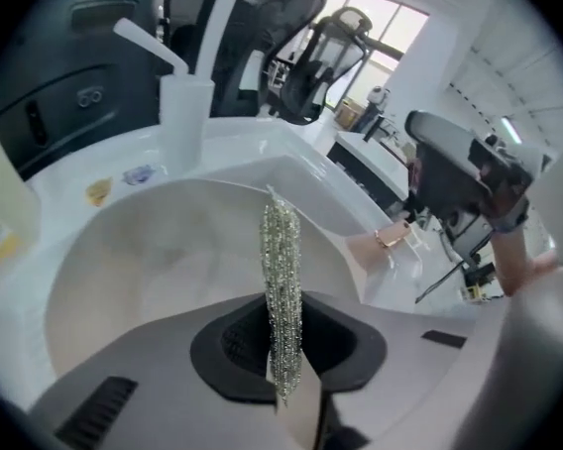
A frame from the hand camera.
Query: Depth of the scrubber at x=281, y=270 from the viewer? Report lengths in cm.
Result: 7.7 centimetres
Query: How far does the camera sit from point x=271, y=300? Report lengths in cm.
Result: 7.9 centimetres
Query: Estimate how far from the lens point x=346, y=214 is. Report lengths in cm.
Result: 26.1 centimetres
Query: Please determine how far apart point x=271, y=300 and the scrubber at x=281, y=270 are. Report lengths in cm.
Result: 2.0 centimetres
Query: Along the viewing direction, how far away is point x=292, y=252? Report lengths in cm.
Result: 7.8 centimetres
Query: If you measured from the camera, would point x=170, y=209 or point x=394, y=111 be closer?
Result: point x=170, y=209
